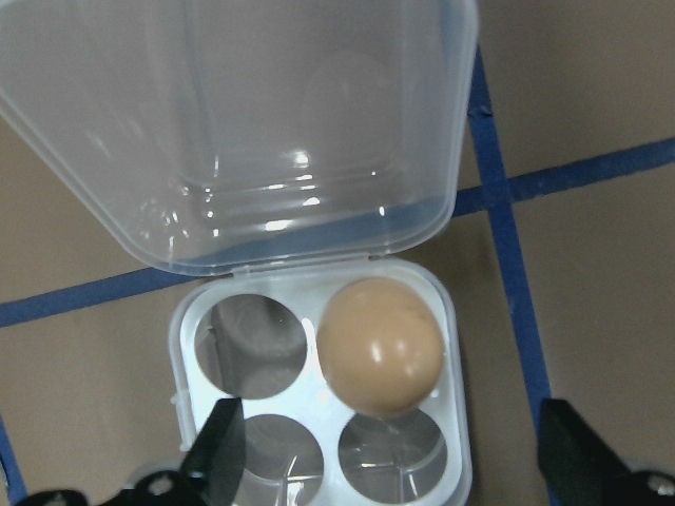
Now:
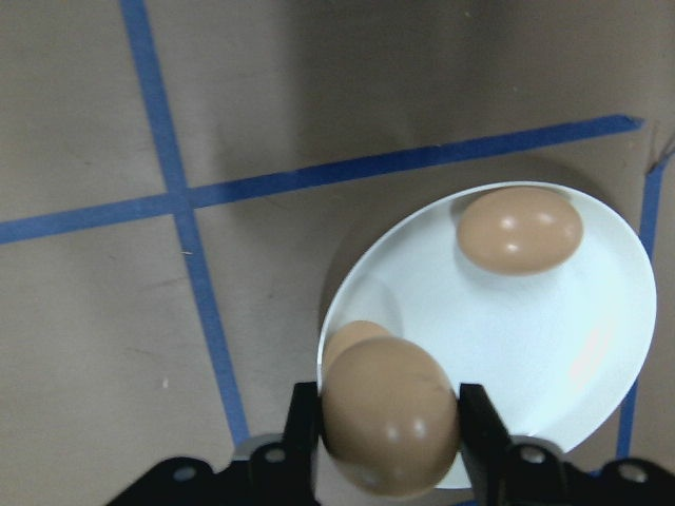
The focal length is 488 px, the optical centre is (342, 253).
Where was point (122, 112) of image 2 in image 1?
out of view
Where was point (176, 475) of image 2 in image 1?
on the gripper
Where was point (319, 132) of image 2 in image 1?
out of view
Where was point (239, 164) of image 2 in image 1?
out of view
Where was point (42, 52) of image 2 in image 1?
out of view
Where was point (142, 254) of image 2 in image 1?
out of view
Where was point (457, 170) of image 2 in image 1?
out of view
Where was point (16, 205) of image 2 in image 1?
out of view
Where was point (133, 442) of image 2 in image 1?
out of view
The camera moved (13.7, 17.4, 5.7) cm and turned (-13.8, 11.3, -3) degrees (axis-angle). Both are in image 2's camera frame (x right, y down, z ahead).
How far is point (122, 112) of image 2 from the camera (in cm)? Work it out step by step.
Match in image 1: out of view, so can't triangulate
Estimated depth: about 20.9 cm
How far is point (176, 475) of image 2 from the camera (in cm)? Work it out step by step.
Match in image 1: it moves with the camera, so can't triangulate
Estimated depth: about 10.1 cm
